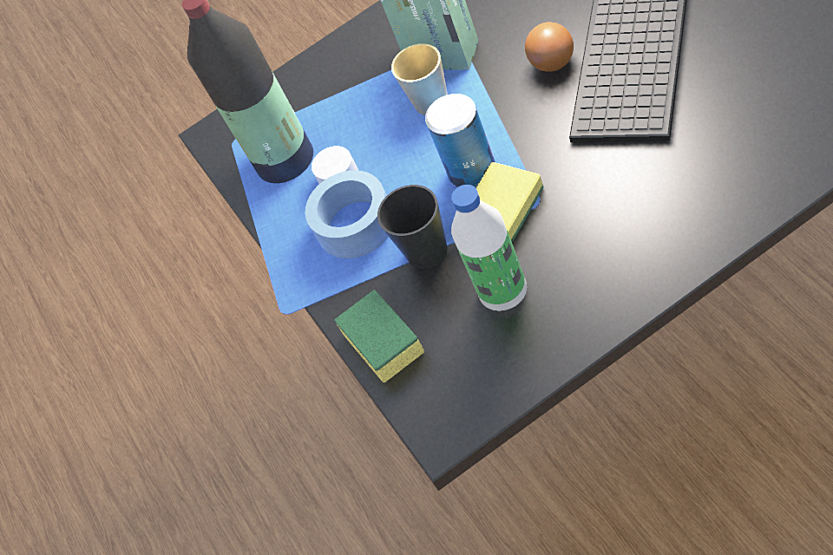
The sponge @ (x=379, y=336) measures 7 cm across.
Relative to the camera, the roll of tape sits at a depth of 162 cm.
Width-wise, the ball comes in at 6 cm.
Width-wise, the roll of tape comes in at 10 cm.
